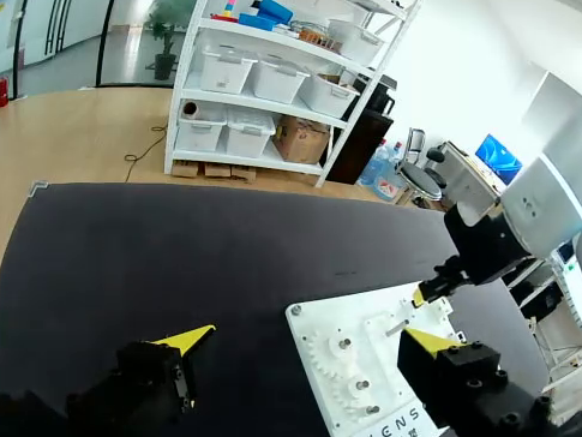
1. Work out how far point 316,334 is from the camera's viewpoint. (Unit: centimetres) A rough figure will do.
It's about 28 cm away.
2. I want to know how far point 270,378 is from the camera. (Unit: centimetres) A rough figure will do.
Close to 23 cm.
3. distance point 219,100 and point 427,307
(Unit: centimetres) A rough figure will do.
It's about 127 cm.
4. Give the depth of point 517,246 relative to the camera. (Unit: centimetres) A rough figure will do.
Close to 19 cm.
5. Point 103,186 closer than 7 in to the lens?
No
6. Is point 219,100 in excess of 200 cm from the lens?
No
